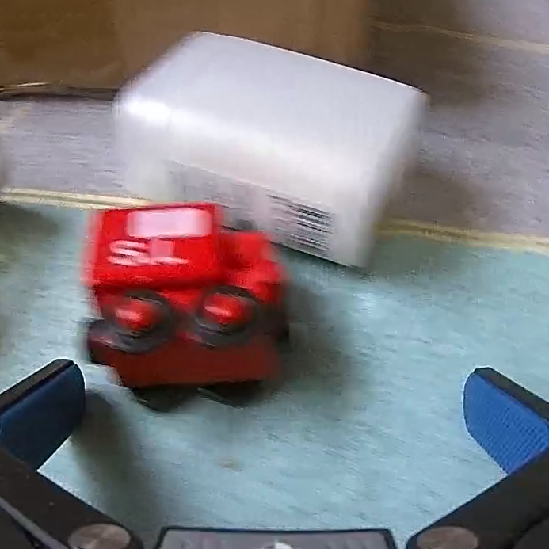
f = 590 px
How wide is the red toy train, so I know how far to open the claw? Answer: 0.047 m
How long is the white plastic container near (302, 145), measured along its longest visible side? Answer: 0.090 m
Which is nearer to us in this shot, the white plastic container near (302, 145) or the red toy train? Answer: the red toy train
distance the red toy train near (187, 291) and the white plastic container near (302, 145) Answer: 0.055 m
